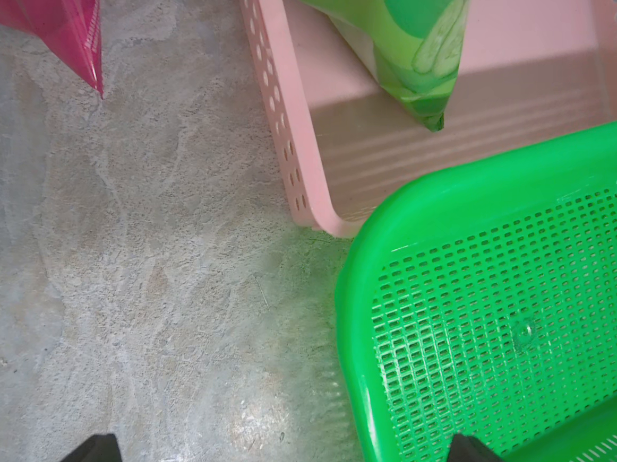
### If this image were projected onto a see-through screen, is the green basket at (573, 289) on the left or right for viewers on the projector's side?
right

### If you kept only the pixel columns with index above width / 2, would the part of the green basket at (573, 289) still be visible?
yes

